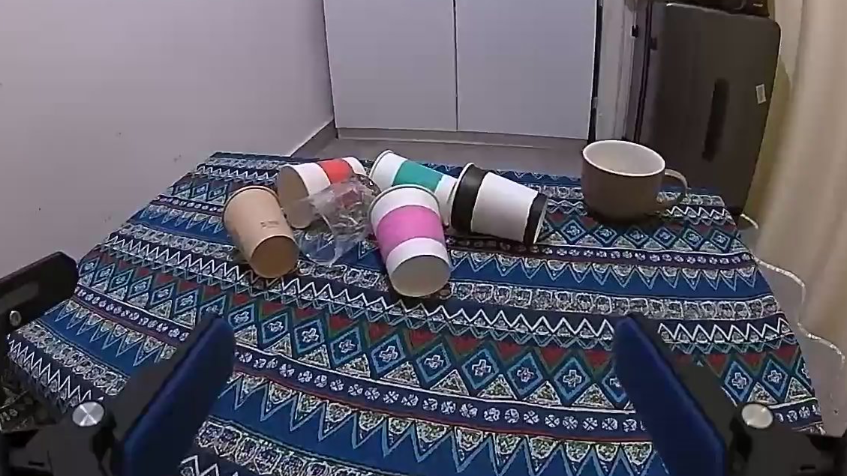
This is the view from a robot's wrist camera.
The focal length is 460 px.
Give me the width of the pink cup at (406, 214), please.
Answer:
6.0 cm
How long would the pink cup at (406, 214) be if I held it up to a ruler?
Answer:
11.0 cm
